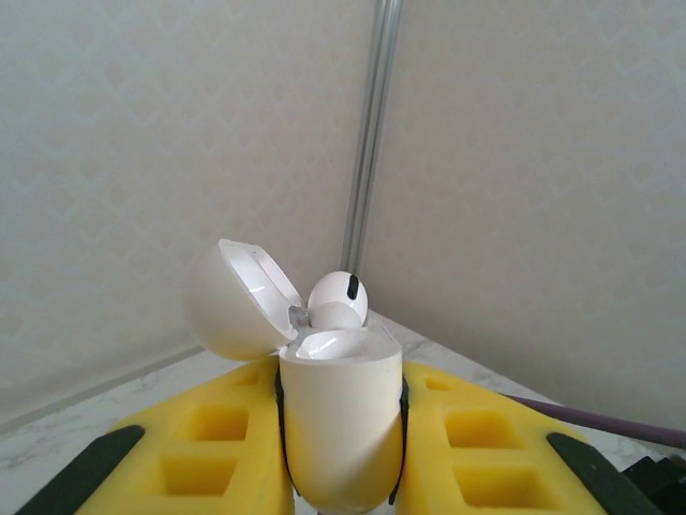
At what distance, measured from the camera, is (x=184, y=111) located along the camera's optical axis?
0.556 metres

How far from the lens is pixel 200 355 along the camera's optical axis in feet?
2.216

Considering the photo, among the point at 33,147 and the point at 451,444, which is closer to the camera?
the point at 451,444

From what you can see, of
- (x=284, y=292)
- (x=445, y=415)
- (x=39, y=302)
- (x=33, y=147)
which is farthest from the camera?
(x=39, y=302)

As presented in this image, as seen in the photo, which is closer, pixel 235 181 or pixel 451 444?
pixel 451 444

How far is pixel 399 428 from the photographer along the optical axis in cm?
7.2

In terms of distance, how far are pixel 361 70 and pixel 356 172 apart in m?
0.202

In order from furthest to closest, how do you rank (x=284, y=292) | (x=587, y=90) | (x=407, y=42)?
1. (x=407, y=42)
2. (x=587, y=90)
3. (x=284, y=292)

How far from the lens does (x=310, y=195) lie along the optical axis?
2.687 ft

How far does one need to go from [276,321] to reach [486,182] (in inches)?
29.51

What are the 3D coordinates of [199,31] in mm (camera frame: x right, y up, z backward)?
(-179, 288, -534)

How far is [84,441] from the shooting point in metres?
0.491

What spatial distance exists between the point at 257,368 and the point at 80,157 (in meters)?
0.502

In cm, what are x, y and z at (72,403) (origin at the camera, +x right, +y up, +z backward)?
(-35.1, -19.2, -54.5)

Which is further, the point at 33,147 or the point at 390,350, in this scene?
the point at 33,147

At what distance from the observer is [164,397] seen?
1.889 ft

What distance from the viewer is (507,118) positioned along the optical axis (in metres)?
0.715

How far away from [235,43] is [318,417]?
2.034 ft

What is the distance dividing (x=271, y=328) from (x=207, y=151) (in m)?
0.580

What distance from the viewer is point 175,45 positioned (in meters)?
0.517

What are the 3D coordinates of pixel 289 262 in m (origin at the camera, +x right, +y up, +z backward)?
(-0.100, -0.010, -0.844)

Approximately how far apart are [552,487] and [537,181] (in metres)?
0.736

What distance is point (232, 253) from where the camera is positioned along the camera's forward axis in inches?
3.26
